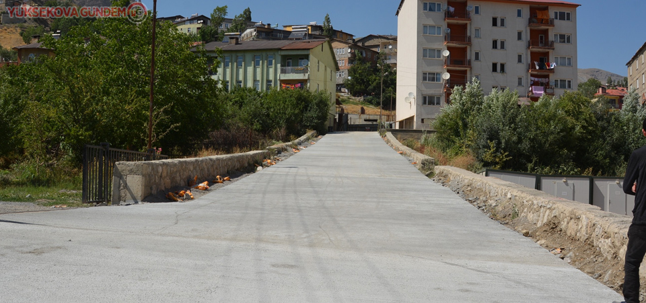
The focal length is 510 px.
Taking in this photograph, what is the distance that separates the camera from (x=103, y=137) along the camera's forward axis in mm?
19484

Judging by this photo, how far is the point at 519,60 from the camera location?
62.7 m

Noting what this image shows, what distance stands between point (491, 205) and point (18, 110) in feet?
63.5

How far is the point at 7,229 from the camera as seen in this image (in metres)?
6.91

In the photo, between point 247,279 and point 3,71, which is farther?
point 3,71

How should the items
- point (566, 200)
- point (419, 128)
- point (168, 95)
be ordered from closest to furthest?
point (566, 200)
point (168, 95)
point (419, 128)

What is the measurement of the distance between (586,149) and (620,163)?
8.84 ft

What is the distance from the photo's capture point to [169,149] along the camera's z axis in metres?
26.1

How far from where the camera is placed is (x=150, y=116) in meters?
19.0

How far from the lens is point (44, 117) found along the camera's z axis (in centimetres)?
1848

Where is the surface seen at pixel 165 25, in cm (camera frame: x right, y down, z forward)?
(-827, -658, 2681)

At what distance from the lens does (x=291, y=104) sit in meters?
46.3

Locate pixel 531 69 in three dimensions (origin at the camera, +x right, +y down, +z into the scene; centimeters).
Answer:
(2520, -989, 6191)

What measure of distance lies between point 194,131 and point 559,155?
26745 mm

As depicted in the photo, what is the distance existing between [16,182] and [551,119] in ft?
117

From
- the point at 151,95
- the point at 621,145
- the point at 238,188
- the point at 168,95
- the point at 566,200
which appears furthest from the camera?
the point at 621,145

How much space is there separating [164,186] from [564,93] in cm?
4364

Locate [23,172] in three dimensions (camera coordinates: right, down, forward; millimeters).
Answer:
(-10266, 727, 17562)

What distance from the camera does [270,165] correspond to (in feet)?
68.0

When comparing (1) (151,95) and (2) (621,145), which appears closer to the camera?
(1) (151,95)

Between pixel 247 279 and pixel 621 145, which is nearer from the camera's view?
pixel 247 279

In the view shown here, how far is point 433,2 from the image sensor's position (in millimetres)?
59938

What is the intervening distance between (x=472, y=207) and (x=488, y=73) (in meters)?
54.2
